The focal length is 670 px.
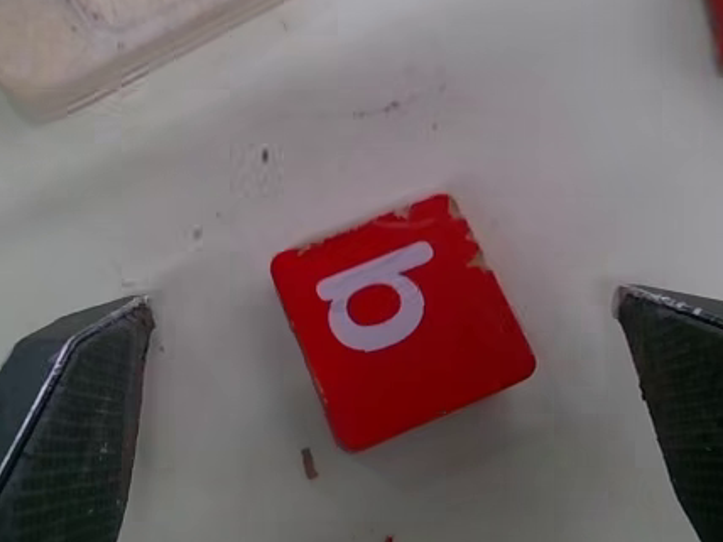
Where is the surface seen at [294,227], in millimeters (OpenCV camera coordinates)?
(-11, -7, 109)

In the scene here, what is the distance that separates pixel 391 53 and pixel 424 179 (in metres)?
0.025

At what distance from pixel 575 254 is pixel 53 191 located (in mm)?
86

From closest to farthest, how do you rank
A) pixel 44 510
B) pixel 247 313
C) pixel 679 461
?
pixel 44 510 → pixel 679 461 → pixel 247 313

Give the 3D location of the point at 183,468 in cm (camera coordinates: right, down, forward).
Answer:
(-2.6, 2.9, 9.6)

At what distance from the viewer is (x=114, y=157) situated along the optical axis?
0.109 m

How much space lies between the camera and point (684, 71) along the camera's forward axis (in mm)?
123

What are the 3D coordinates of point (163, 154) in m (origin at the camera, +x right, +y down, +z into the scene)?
(-0.033, -0.020, 0.110)

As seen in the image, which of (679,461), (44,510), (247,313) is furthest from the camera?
(247,313)

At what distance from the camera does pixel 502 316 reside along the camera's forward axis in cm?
9.6

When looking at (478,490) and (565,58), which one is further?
(565,58)

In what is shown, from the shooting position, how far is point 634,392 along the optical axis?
0.101 meters

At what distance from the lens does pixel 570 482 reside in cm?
9.5

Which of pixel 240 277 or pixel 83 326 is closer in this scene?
pixel 83 326

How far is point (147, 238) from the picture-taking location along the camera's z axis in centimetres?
10.6

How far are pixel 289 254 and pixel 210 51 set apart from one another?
0.042m

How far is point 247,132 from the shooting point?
0.113 metres

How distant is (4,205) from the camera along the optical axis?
0.346ft

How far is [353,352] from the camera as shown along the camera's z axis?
3.68 inches

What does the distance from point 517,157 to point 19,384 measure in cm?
8.5

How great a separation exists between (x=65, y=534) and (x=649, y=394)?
0.074 m

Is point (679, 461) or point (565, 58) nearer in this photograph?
point (679, 461)
